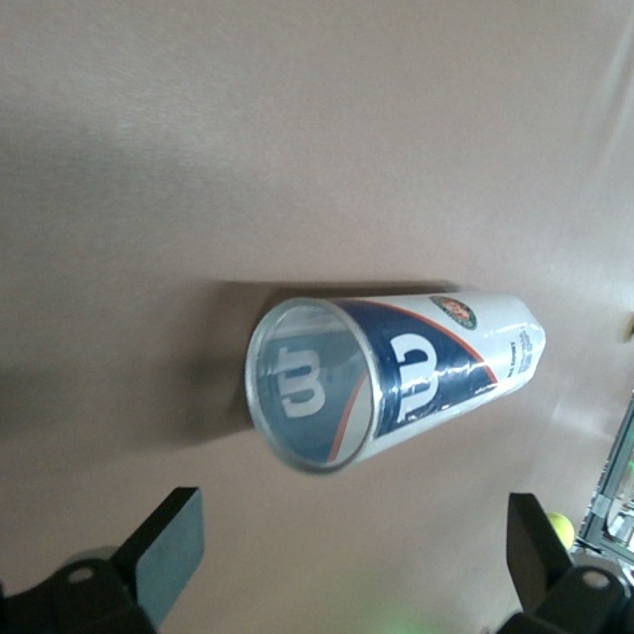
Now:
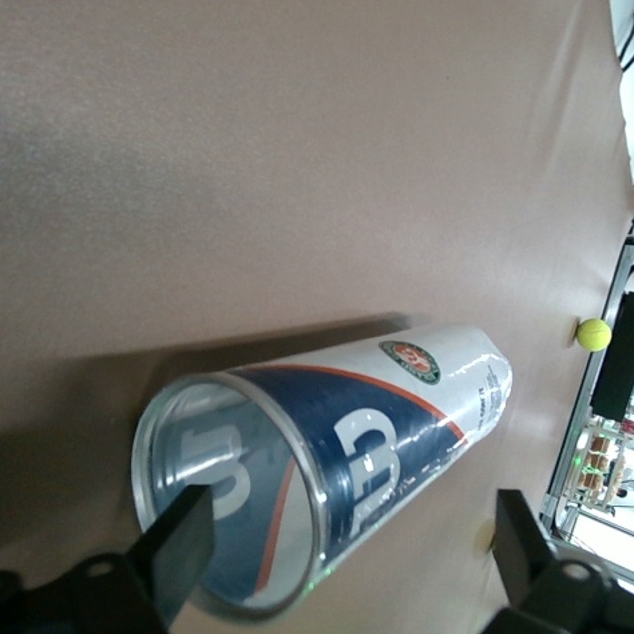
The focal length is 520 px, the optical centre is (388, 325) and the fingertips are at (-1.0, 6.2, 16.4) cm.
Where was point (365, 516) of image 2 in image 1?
[409, 410]
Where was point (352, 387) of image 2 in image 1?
[406, 320]
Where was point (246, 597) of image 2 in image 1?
[320, 462]
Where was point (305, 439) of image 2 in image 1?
[372, 348]
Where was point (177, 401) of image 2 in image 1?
[283, 318]
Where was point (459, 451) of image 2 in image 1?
[492, 392]
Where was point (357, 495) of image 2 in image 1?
[404, 391]
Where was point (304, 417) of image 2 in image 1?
[372, 333]
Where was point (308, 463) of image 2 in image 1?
[373, 364]
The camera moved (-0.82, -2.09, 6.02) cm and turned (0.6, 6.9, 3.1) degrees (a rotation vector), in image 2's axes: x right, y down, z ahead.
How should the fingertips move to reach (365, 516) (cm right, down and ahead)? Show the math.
Same point in image 1: (409, 410)
Lens distortion: small
Corrected for the turn = (409, 410) rotated by (-0.6, -6.9, -3.1) degrees = (351, 416)
Disparity in y = 416 - 516 = -100 px
Pixels from centre = 416 - 325 = 91 px
Depth = (focal length × move down - pixels from centre × move ahead) / disparity = (520 × (-2.09) - 91 × 6.02) / (-100) = (-1086.8 - 547.82) / (-100) = -1634.62 / (-100) = 16.3 cm
Right of the camera = (x - centre x) × depth / focal length = (365 - 388) × 16.3 / 520 = -0.7 cm
Down from the camera = (y - centre y) × depth / focal length = (516 - 325) × 16.3 / 520 = 6.0 cm
From the fingertips = (right, down, depth) - fingertips = (-0.7, 6.0, 16.3) - (-1.0, 6.2, 16.4) = (0.3, -0.2, -0.1) cm
Would the fingertips close on that exact spot? yes
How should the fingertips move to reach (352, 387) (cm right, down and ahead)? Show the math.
Same point in image 1: (406, 320)
Lens distortion: small
Corrected for the turn = (406, 320) rotated by (-0.6, -6.9, -3.1) degrees = (343, 326)
Disparity in y = 326 - 387 = -61 px
Pixels from centre = 326 - 325 = 1 px
Depth = (focal length × move down - pixels from centre × move ahead) / disparity = (520 × (-2.09) - 1 × 6.02) / (-61) = (-1086.8 - 6.02) / (-61) = -1092.82 / (-61) = 17.9 cm
Right of the camera = (x - centre x) × depth / focal length = (352 - 388) × 17.9 / 520 = -1.2 cm
Down from the camera = (y - centre y) × depth / focal length = (387 - 325) × 17.9 / 520 = 2.1 cm
From the fingertips = (right, down, depth) - fingertips = (-1.2, 2.1, 17.9) - (-1.0, 6.2, 16.4) = (-0.2, -4.1, 1.5) cm
Would the fingertips close on that exact spot? no
